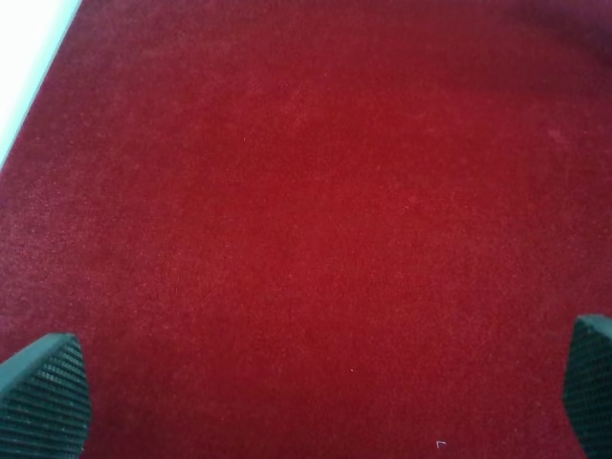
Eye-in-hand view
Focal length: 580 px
* **viewer distance to pixel <369, 261>:** 0.402 m.
* **distance from pixel <369, 261> to pixel <406, 274>:** 0.027 m.
* **depth to pixel <177, 122>:** 0.472 m.
* **pixel <182, 308> depth estimate:** 0.383 m.
* **camera range to pixel <198, 180>:** 0.441 m.
